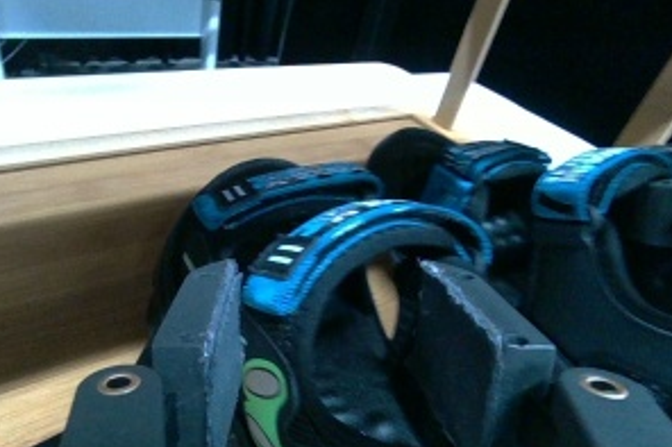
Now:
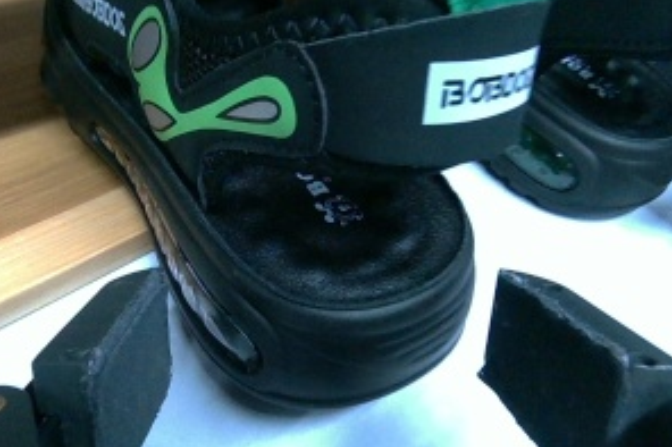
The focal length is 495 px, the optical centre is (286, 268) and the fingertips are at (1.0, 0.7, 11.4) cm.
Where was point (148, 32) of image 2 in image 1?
[266, 378]
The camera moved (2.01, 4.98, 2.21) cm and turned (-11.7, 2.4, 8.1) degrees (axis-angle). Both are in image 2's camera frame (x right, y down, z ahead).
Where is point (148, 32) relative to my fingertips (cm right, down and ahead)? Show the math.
In image 1: (266, 378)
Lens distortion: small
With the camera's turn undone = (266, 378) rotated by (11.7, -2.4, -8.1) degrees = (254, 279)
Shift in y = 279 - 32 = 247 px
Pixels from centre = 279 - 268 = 11 px
Depth = (focal length · move down - pixels from centre · move ahead) / shift = (495 · 4.98 - 11 · 2.21) / 247 = (2465.1 - 24.31) / 247 = 2440.79 / 247 = 9.9 cm
Right of the camera = (x - centre x) · depth / focal length = (148 - 286) · 9.9 / 495 = -2.8 cm
Down from the camera = (y - centre y) · depth / focal length = (32 - 268) · 9.9 / 495 = -4.7 cm
From the fingertips = (right, down, depth) - fingertips = (-2.8, -4.7, 9.9) - (1.0, 0.7, 11.4) = (-3.8, -5.4, -1.5) cm
If I closed now, would that point be between the fingertips? no
